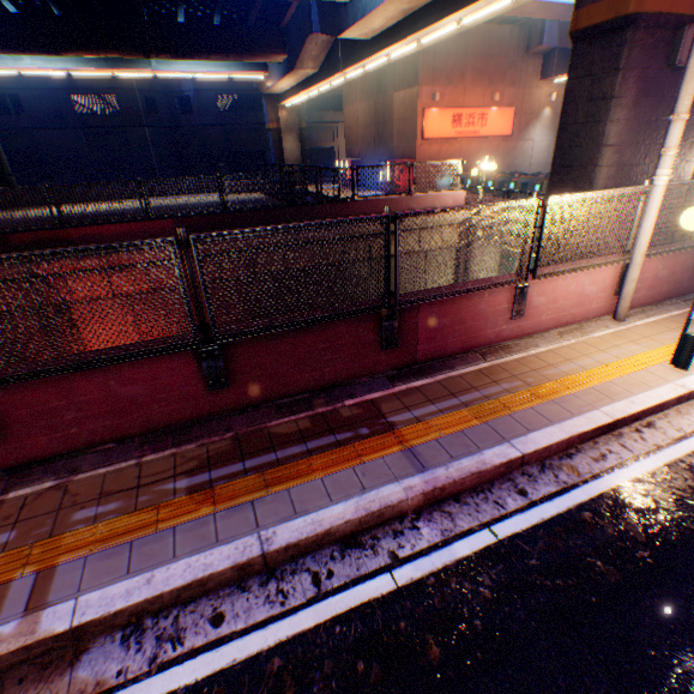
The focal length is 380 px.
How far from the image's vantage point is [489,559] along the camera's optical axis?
323cm

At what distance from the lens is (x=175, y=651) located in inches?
109

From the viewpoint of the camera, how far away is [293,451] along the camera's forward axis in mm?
4268

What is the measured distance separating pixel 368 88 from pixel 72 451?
30610 millimetres

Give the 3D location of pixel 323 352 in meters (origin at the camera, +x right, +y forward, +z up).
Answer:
(-0.31, 5.08, -0.09)

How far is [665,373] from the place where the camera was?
524 centimetres

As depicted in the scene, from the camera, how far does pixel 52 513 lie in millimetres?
3693

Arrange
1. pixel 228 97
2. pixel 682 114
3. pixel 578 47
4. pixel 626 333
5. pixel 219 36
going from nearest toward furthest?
pixel 682 114, pixel 626 333, pixel 578 47, pixel 219 36, pixel 228 97

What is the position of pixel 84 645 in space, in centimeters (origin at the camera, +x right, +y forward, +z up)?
(-192, 283, -219)

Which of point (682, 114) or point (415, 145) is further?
point (415, 145)

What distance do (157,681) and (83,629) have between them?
27.5 inches

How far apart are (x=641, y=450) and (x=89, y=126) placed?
47.5m

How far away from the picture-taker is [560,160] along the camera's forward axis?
8.32 meters

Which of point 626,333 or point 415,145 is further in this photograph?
point 415,145

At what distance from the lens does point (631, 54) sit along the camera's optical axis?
6755 mm

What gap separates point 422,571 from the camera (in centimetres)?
318

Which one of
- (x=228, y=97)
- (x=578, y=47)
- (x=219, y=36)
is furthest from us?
(x=228, y=97)

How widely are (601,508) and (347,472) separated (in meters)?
2.48

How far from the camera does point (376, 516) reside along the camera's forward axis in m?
3.54

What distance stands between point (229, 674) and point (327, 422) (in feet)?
8.26

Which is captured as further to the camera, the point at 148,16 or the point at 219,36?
the point at 219,36

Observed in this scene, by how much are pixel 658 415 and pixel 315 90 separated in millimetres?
26571

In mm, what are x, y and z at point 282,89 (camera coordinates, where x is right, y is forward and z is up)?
(-4591, 27754, 18377)
